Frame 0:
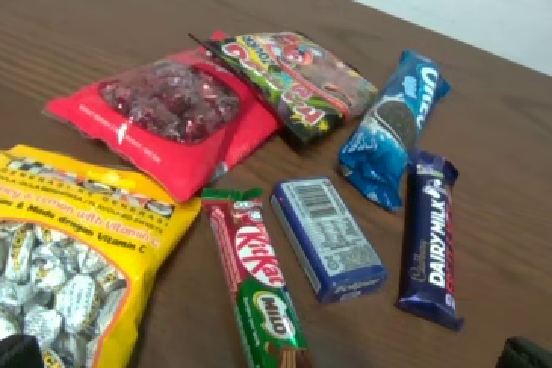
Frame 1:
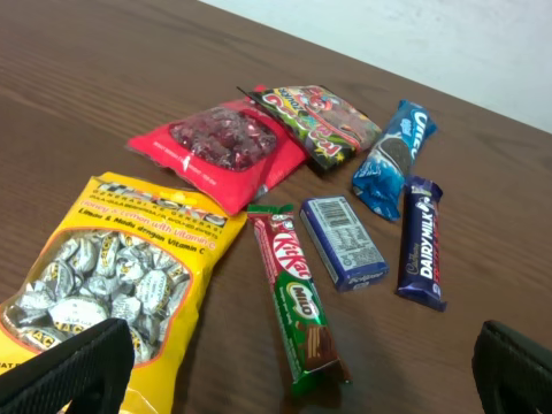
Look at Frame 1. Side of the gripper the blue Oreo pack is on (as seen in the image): right
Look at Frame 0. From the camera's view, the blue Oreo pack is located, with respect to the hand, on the right.
